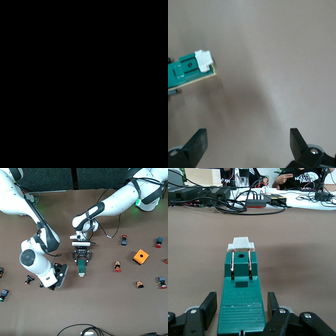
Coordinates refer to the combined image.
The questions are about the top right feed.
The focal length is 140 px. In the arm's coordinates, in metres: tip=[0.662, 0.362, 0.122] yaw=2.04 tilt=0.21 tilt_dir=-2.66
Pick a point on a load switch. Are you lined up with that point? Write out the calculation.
Load switch: pixel (175, 73)
Spot straight below the gripper: (251, 117)
Error right in the picture ≈ -0.143 m
Error up in the picture ≈ 0.089 m
Picture right, in the arm's axes = (cos(yaw), sin(yaw)) = (cos(2.04), sin(2.04)) = (-0.452, 0.892)
Picture up, in the arm's axes = (-sin(yaw), cos(yaw)) = (-0.892, -0.452)
Move = error right × picture right + error up × picture up = -0.143 × (-0.452, 0.892) + 0.089 × (-0.892, -0.452) = (-0.015, -0.168) m
Target = tip + move = (0.662, 0.362) + (-0.015, -0.168) = (0.647, 0.194) m
Distance to move = √((-0.015)² + (-0.168)²) = 0.169 m
Lined up (within 0.02 m)? 0.169 ≥ 0.02, so no
